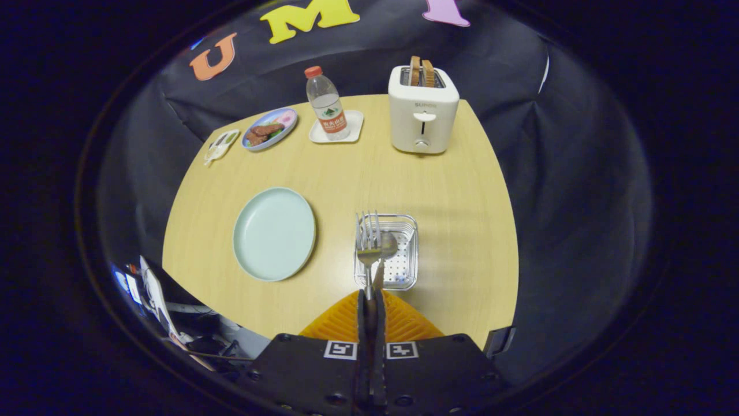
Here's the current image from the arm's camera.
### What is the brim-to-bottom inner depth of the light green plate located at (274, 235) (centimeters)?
2.1

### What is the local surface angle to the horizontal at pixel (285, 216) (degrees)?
3

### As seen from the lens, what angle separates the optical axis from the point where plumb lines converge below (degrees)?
24

